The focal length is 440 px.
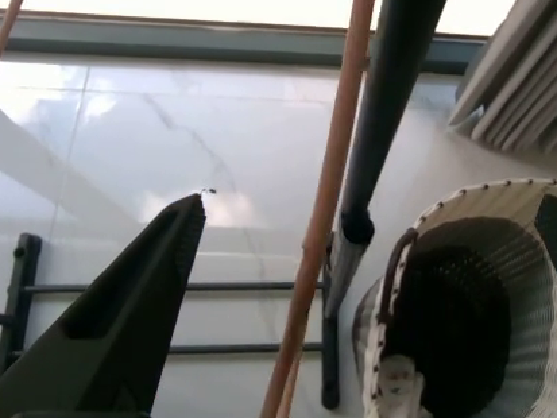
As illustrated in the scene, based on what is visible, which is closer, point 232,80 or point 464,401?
point 464,401

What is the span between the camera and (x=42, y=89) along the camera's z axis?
1.276 meters

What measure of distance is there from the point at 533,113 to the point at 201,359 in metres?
0.988

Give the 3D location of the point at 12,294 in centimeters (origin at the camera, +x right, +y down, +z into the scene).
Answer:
(-60.0, 19.6, 107.4)

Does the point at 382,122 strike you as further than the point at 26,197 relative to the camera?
No

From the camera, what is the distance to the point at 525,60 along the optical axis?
2.824ft

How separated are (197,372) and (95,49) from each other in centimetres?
90.8

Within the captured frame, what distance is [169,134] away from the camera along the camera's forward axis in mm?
1216

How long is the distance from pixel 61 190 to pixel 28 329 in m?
0.343

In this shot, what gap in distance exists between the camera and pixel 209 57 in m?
1.262

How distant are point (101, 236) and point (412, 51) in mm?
1098

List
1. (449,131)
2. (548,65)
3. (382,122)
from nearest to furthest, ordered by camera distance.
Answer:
(382,122), (548,65), (449,131)

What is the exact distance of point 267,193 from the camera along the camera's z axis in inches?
45.35

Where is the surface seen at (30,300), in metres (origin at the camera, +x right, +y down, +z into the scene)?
(-0.578, 0.215, 1.103)

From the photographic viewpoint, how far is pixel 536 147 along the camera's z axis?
1155 millimetres

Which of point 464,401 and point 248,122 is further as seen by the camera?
point 248,122

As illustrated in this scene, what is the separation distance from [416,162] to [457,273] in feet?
1.099

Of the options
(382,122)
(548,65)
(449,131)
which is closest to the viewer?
(382,122)

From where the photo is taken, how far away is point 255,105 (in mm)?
1229

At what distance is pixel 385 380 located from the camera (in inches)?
28.97

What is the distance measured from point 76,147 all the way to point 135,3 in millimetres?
411

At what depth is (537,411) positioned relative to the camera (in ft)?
2.140

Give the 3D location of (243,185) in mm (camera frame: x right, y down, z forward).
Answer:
(-85, -61, 1163)
